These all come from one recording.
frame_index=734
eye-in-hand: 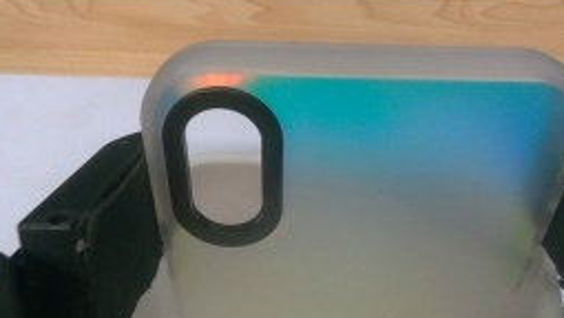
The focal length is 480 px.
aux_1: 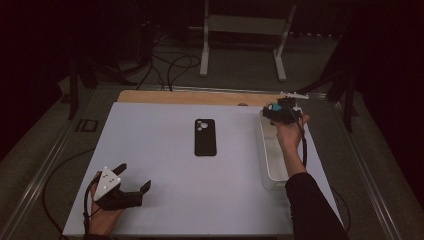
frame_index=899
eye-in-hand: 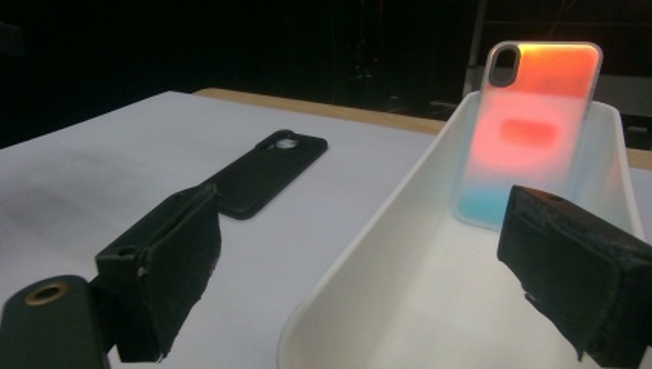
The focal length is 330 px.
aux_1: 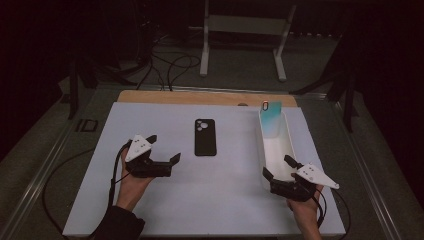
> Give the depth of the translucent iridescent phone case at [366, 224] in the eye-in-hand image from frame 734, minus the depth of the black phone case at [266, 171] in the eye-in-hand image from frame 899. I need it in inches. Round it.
-11 inches
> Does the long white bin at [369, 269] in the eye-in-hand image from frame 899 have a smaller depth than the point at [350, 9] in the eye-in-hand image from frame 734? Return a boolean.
True
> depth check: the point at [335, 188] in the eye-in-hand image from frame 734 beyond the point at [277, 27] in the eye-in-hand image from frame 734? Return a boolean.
False
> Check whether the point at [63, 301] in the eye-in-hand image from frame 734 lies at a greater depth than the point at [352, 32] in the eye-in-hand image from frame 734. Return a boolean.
False
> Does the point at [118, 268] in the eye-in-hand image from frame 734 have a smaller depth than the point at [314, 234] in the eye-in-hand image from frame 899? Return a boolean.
True
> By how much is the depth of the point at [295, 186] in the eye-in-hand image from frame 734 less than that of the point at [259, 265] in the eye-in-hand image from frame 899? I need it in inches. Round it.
7 inches
